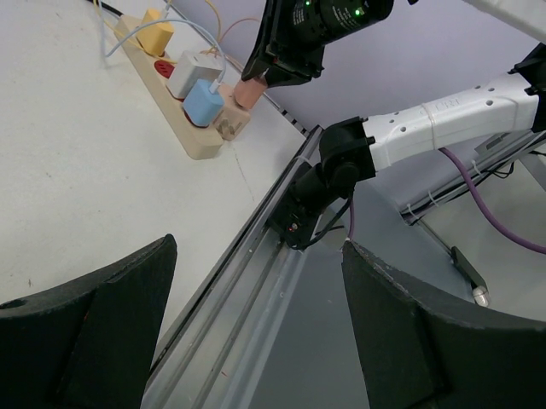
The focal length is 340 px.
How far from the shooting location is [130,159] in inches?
15.17

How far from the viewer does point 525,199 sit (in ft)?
2.586

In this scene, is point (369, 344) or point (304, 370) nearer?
point (369, 344)

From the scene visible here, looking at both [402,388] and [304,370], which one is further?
[304,370]

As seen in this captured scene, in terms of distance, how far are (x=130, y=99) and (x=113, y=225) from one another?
0.199m

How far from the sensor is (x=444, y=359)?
0.203 ft

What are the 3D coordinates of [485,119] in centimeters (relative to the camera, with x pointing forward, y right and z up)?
(39.2, 25.3, 10.3)

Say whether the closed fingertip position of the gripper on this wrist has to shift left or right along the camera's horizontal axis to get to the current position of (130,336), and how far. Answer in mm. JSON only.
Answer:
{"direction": "left", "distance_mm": 38}

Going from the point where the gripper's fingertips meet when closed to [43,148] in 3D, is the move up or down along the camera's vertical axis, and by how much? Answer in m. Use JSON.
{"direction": "up", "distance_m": 0.075}

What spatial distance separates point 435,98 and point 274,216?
445mm

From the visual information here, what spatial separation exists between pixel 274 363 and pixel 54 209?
26.3 centimetres

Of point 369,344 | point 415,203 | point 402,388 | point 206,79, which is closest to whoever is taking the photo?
point 402,388

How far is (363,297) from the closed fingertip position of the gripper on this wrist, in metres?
0.053

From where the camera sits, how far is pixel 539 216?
2.622ft

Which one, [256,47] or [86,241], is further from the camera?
[256,47]

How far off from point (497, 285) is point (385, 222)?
48.5 centimetres

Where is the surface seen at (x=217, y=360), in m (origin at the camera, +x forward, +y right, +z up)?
(0.315, -0.052, -0.146)

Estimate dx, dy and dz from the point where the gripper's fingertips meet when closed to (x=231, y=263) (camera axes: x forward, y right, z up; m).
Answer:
(0.243, -0.041, -0.049)

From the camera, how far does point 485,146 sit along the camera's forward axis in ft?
2.251

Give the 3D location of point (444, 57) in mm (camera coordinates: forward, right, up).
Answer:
(626, 328, 283)

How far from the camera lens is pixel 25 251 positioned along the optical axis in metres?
0.267

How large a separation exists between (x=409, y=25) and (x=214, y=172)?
1.543ft

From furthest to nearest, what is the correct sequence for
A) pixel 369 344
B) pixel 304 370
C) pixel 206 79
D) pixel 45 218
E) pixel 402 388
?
pixel 206 79 > pixel 304 370 > pixel 45 218 > pixel 369 344 > pixel 402 388

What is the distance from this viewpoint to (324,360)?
0.395m

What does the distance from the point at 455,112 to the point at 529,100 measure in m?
0.073

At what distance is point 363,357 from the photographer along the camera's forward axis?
0.116m

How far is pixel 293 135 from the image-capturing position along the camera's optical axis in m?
0.675
